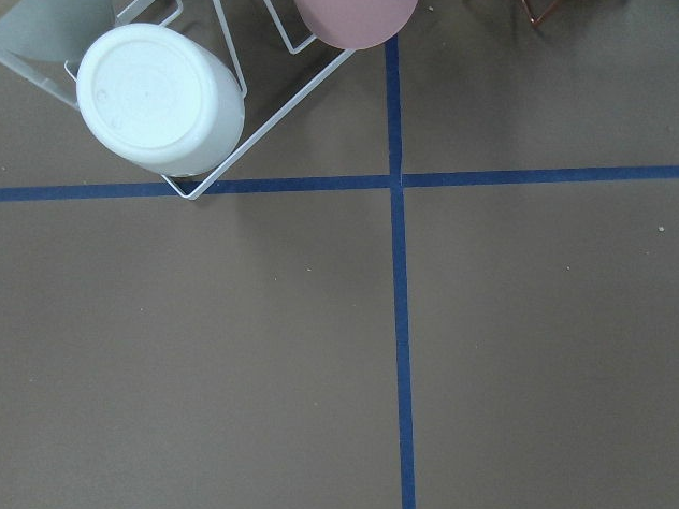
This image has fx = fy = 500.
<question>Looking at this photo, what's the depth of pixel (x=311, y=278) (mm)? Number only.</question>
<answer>365</answer>
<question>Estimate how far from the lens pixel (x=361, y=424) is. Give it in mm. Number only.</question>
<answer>367</answer>
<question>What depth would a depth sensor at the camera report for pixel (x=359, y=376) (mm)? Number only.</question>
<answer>367</answer>
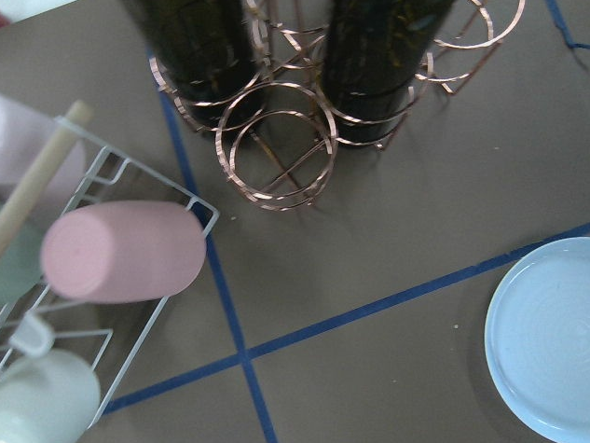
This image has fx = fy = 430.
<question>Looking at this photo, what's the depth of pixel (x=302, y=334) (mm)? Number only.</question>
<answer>407</answer>
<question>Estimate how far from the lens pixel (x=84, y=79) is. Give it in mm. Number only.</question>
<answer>436</answer>
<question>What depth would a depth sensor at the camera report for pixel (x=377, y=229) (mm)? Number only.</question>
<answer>416</answer>
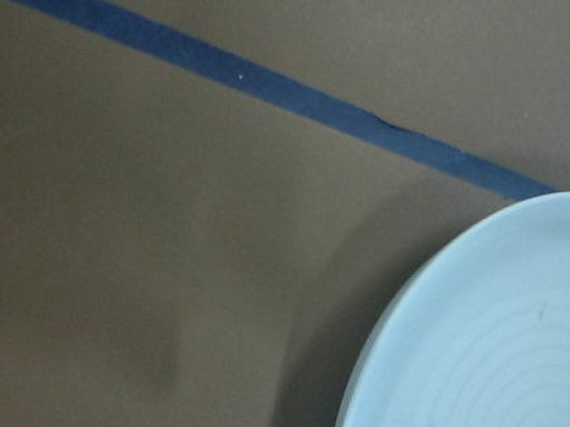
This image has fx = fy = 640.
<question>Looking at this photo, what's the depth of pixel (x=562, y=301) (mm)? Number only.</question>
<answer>225</answer>
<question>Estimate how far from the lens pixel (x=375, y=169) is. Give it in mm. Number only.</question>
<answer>205</answer>
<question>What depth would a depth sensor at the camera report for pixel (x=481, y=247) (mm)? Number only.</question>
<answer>204</answer>
